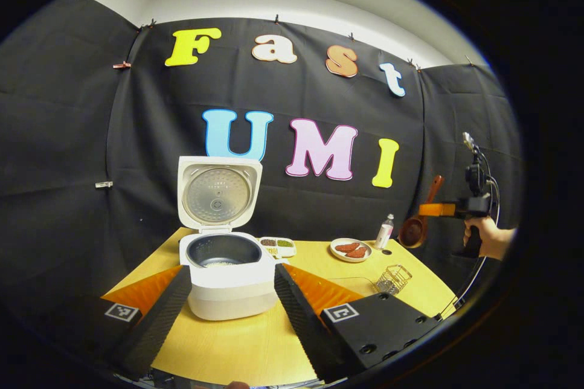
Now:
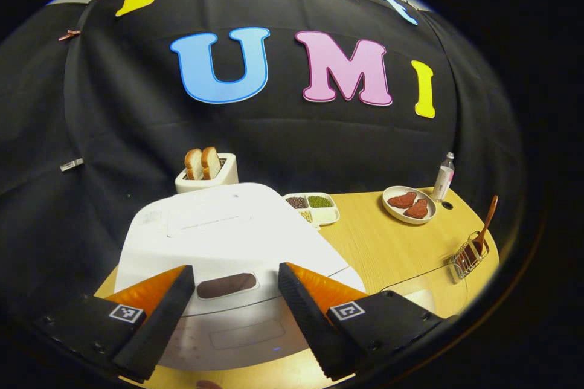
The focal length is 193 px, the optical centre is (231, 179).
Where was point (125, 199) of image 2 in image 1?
[137, 222]
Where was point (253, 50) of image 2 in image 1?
[259, 132]
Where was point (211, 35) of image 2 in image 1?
[232, 113]
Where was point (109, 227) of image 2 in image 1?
[120, 240]
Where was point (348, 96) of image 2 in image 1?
[317, 172]
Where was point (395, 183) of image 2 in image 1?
[344, 236]
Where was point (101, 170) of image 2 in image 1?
[125, 195]
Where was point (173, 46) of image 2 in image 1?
[204, 115]
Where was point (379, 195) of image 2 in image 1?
[329, 243]
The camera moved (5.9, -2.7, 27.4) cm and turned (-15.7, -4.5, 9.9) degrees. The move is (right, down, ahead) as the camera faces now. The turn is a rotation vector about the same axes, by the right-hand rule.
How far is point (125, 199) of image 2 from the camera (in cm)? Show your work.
Match in image 1: (137, 222)
Lens distortion: too large to triangulate
Estimated depth ≈ 76.6 cm
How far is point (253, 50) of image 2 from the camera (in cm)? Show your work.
Match in image 1: (259, 132)
Lens distortion: too large to triangulate
Estimated depth ≈ 47.1 cm
